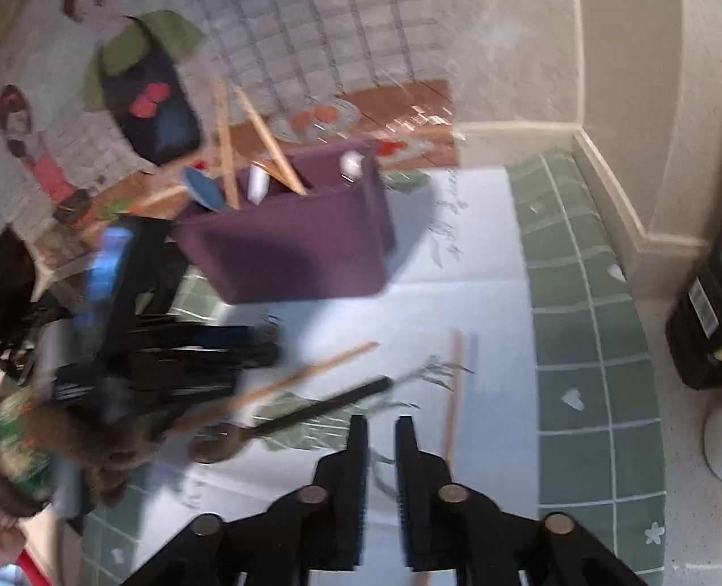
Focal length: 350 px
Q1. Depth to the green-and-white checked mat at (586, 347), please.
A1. 20.4 centimetres.

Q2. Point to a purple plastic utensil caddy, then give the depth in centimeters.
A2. (291, 245), 26.5 centimetres

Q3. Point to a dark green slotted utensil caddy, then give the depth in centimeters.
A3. Dark green slotted utensil caddy not found.

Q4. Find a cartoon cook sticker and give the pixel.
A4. (149, 86)

